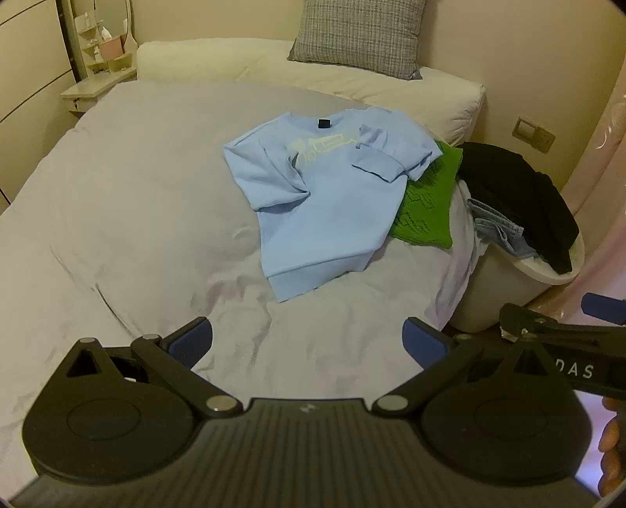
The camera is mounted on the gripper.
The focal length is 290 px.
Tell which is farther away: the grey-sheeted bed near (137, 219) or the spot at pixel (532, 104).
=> The spot at pixel (532, 104) lies farther out.
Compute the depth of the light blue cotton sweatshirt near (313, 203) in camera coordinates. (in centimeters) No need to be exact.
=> Close to 60 centimeters.
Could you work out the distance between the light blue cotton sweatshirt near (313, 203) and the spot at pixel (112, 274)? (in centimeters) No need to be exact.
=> ~44 centimeters
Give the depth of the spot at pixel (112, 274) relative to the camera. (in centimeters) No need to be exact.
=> It's roughly 50 centimeters from the lens.
